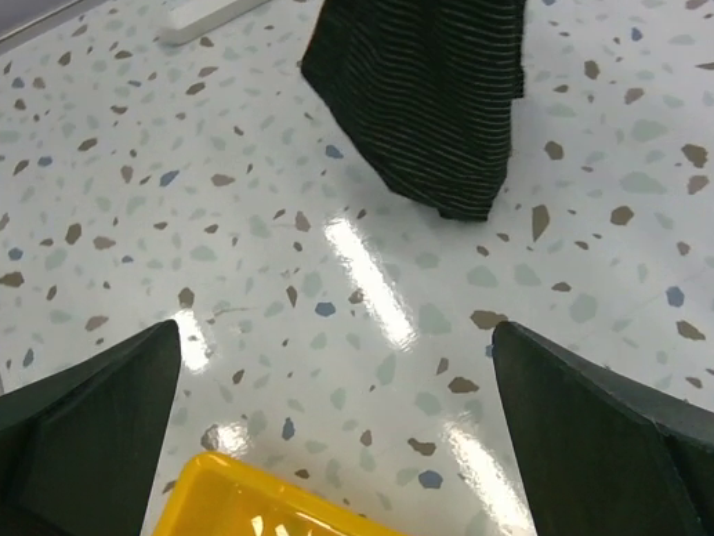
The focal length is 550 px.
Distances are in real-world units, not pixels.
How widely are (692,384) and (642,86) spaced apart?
0.253 meters

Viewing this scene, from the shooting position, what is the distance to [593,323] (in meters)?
0.394

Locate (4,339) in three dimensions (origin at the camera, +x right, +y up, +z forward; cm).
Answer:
(-30.1, -6.1, 45.1)

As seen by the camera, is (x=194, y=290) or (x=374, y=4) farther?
(x=194, y=290)

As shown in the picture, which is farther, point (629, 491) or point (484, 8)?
point (484, 8)

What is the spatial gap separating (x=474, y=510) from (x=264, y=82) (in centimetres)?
41.3

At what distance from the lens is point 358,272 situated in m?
0.433

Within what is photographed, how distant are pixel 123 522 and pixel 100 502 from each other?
0.013 metres

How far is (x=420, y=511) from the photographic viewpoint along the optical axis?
1.182ft

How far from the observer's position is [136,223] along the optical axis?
18.87 inches

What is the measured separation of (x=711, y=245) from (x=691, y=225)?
0.78 inches

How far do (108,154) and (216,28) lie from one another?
174mm

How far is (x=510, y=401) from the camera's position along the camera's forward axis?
0.136 m

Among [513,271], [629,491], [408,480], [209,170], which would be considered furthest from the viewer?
[209,170]

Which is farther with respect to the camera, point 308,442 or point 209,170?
point 209,170

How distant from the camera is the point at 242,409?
402mm

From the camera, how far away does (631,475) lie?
0.080 m

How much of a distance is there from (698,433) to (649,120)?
44.9 cm

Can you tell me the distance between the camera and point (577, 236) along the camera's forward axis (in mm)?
421

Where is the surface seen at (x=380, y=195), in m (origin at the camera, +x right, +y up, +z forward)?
(0.019, 0.061, 0.458)

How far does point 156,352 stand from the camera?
0.129m

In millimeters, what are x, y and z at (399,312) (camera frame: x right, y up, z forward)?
(32, -34, 416)

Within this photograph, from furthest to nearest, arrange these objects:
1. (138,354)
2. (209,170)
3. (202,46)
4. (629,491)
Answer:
(202,46) → (209,170) → (138,354) → (629,491)
